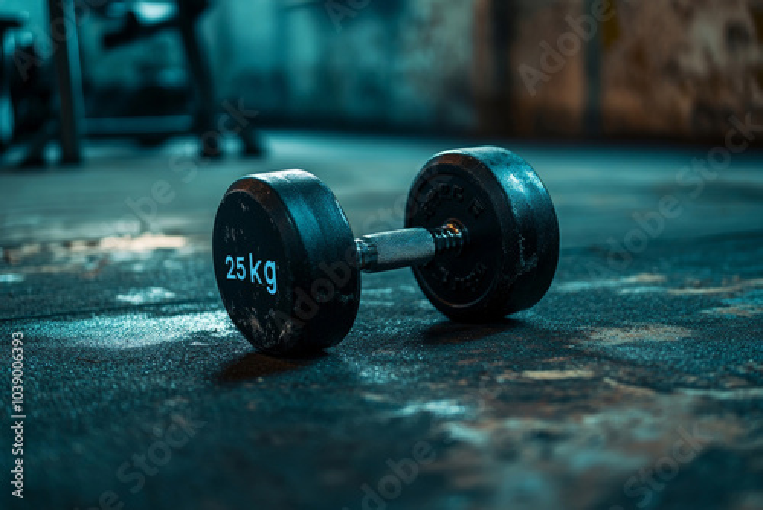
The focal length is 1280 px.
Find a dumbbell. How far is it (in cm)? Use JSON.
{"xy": [441, 242], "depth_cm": 125.5}
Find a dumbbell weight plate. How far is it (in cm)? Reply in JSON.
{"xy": [286, 261], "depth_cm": 111.5}
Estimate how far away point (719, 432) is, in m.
0.97
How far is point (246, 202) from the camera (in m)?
1.16
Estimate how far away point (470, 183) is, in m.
1.26
